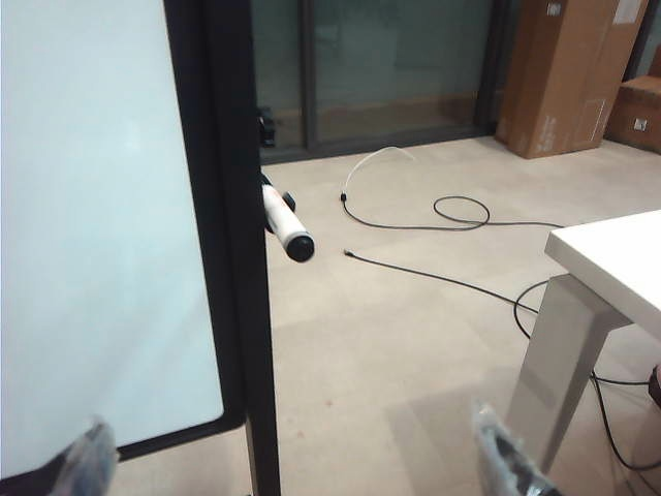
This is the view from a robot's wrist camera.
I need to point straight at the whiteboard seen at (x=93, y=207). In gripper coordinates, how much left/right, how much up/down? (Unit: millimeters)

Go 120 mm to the left and 29 mm down.

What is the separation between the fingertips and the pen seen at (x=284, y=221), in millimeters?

The pen seen at (x=284, y=221) is 166 mm away.

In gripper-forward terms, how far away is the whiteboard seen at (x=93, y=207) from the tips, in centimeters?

It's 15.5 cm.

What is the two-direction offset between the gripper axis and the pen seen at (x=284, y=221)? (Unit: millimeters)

The alignment correction needed for the pen seen at (x=284, y=221) in gripper coordinates is 22 mm to the left and 39 mm down.

